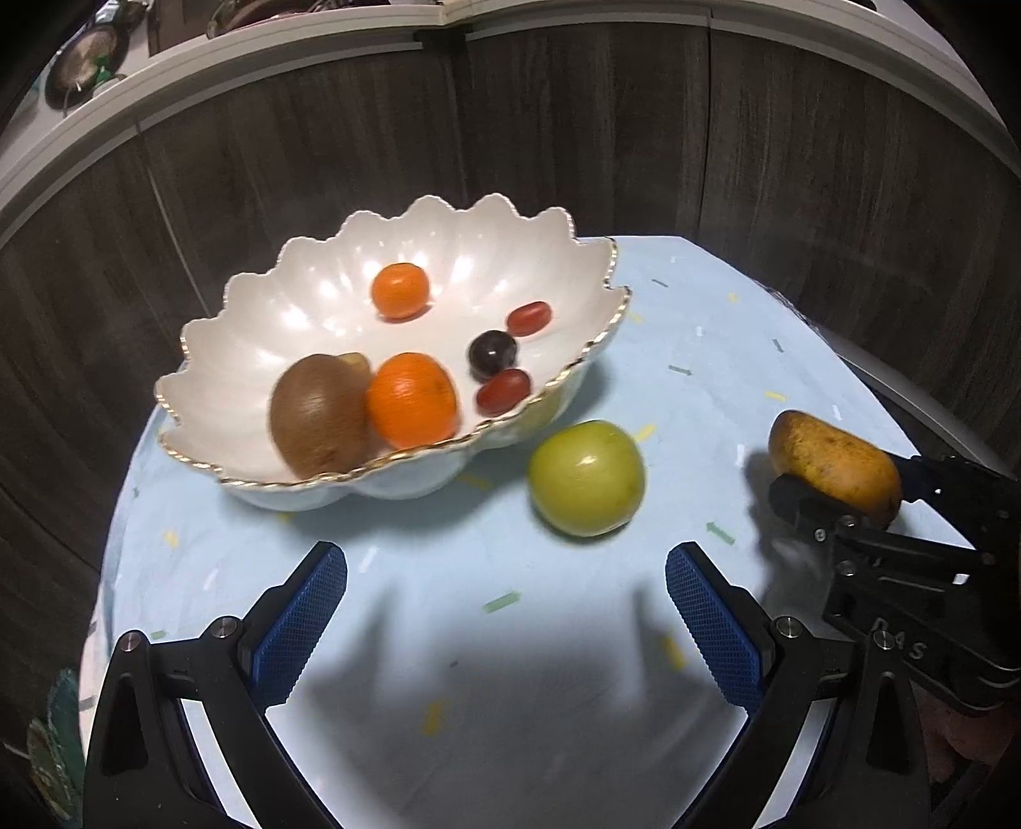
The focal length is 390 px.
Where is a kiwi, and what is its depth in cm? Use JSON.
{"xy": [317, 404], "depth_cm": 15.1}
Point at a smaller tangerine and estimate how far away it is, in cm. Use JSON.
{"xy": [402, 283], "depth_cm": 25.3}
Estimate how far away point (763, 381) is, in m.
0.212
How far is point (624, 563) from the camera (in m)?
0.154
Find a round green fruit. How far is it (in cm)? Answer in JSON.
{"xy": [586, 473], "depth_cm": 14.0}
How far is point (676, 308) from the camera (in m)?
0.270
